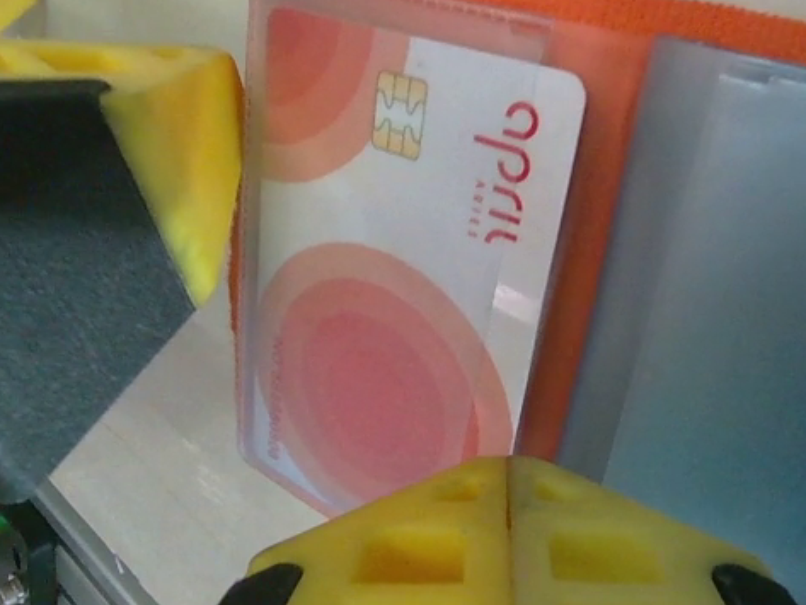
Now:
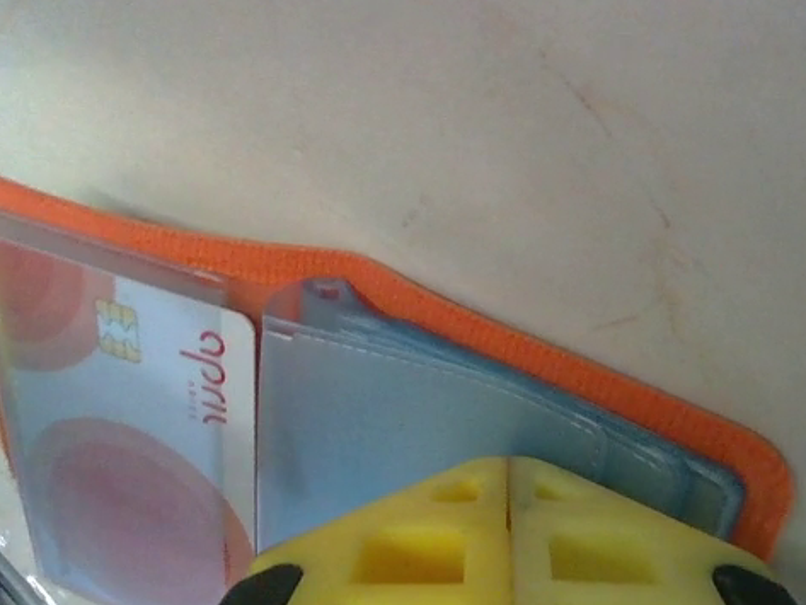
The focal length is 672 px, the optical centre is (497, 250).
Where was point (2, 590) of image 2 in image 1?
[62, 548]
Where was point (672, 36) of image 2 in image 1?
out of view
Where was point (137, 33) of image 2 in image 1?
out of view
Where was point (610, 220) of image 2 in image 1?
out of view
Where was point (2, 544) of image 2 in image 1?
[71, 491]
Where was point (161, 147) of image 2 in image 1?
out of view
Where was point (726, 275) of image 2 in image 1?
out of view
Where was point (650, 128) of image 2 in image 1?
out of view
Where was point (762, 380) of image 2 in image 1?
out of view
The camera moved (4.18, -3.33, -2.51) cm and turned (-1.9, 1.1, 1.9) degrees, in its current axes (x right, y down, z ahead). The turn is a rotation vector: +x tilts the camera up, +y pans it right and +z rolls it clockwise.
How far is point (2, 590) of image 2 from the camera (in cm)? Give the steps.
Same point in image 1: (62, 548)
Lens distortion: small
With the camera's turn undone = (62, 548) rotated by (1.9, -1.1, -1.9) degrees = (60, 540)
Shift in x = 60 - 2 = 58 px
Pixels from centre = 60 - 497 = -437 px
Depth = (focal length * move right - pixels from centre * move ahead) / shift = (672 * 4.18 - (-437) * (-2.51)) / 58 = (2808.96 - 1096.87) / 58 = 1712.09 / 58 = 29.5 cm
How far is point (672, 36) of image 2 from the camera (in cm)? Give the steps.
Same point in image 1: out of view, so can't triangulate
Estimated depth ~ 7.2 cm
